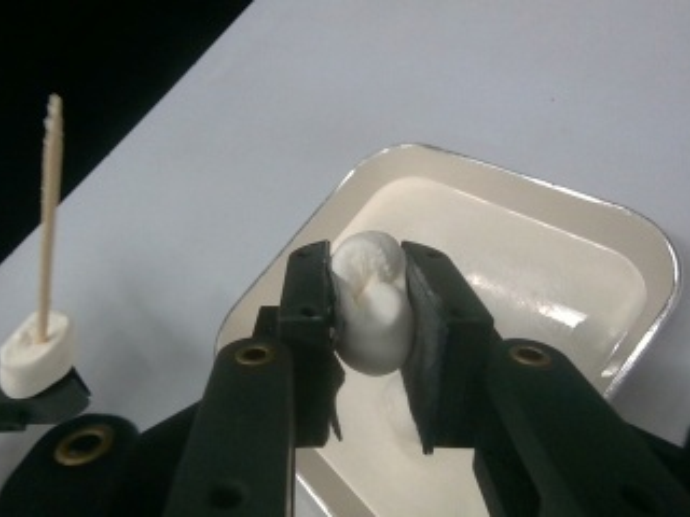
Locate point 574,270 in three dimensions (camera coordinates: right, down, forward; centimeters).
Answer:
(8.9, 0.5, 18.7)

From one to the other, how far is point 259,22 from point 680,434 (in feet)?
1.46

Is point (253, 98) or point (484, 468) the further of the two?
point (253, 98)

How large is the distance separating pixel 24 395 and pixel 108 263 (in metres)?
0.21

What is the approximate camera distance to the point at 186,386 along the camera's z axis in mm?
242

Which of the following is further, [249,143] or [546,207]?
[249,143]

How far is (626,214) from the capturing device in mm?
173

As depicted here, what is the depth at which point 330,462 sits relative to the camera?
18.8cm

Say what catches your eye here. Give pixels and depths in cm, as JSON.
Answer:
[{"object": "tray", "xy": [639, 253], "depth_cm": 17.3}]

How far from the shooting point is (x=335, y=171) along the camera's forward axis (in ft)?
0.92

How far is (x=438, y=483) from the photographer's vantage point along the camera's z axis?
16.7 cm

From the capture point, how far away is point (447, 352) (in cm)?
7.5

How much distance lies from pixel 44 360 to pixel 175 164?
255mm

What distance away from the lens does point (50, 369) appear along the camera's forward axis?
0.14 m

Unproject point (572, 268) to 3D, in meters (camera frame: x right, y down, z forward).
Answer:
(0.089, 0.004, 0.188)

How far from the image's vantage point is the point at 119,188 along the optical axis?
391 millimetres

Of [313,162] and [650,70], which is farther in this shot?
[313,162]

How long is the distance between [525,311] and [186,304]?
0.19 m
